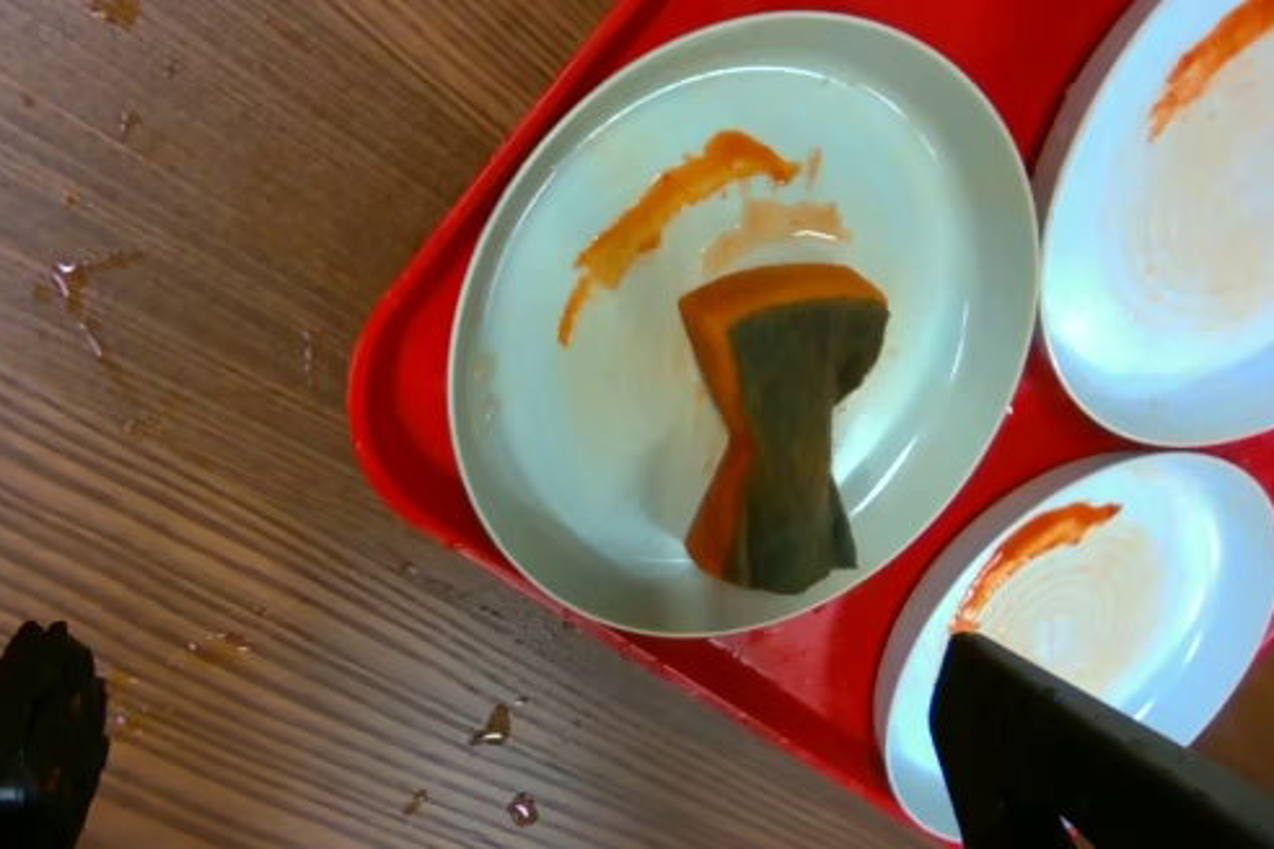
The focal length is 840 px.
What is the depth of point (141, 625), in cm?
24.3
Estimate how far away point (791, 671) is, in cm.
31.4
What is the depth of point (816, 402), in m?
0.23
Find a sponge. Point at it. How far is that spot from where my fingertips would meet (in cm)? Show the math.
Where the fingertips would meet: at (508, 682), depth ~ 9.5 cm
Sponge: at (788, 423), depth ~ 23.3 cm
Forward = object depth - fingertip depth = 23.3 - 9.5 = 13.8 cm
Right of the fingertips ~ 7.6 cm
Down from the fingertips ~ -2.3 cm
Total distance = sqrt(forward**2 + right**2 + down**2) = sqrt(13.8**2 + 7.6**2 + (-2.3)**2) = 15.9 cm
